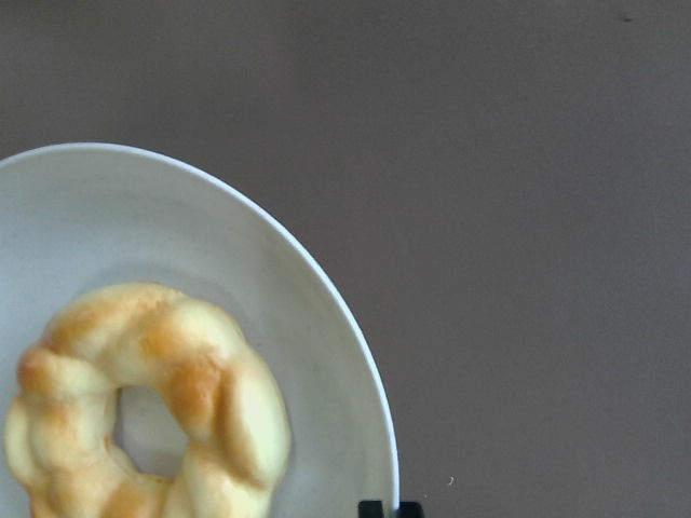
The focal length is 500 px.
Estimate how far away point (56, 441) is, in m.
0.17
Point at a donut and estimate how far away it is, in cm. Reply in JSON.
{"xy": [133, 334], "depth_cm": 16.2}
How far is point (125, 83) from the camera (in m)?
0.32
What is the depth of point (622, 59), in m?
0.24
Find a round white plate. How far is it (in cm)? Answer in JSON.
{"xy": [97, 215], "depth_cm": 18.6}
